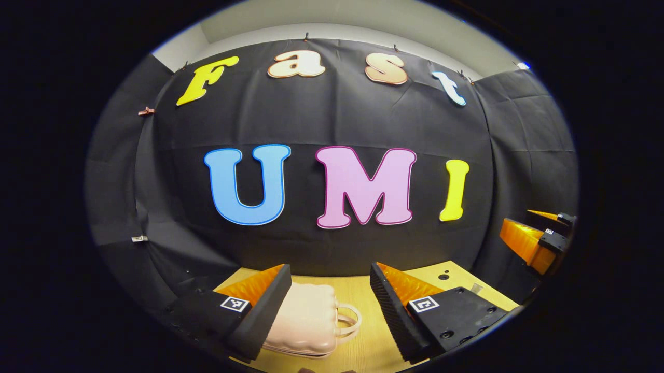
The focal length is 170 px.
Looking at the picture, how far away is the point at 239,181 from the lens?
51.5cm

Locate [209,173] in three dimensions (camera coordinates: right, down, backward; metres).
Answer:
(-0.458, -0.067, -0.503)

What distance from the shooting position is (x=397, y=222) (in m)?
0.560

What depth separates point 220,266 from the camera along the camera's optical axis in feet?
2.071

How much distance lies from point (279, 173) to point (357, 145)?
27.7 cm

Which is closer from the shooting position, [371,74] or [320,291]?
[320,291]

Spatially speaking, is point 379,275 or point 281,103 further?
point 281,103

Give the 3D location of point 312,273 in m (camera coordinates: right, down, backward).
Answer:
(-0.085, 0.435, -0.666)

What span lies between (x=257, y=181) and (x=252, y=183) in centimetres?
1.9

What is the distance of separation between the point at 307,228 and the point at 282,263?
26.5 centimetres

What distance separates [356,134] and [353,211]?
29.6 cm

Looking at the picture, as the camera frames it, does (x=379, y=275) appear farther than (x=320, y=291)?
No

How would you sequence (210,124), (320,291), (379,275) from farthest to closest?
(210,124) → (320,291) → (379,275)

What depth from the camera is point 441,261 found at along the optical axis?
61.8 centimetres

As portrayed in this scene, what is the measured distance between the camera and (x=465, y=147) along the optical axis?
1.774 feet

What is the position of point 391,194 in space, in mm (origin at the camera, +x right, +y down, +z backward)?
(205, 20, -540)

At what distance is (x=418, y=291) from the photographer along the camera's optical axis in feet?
0.246

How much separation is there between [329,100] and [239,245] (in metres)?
0.768

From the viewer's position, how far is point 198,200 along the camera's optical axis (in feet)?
1.698

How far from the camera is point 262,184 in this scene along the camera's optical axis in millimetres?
522

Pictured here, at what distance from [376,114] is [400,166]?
231 millimetres

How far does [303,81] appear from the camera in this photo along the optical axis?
0.532m

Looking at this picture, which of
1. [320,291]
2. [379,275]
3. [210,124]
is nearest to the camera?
[379,275]
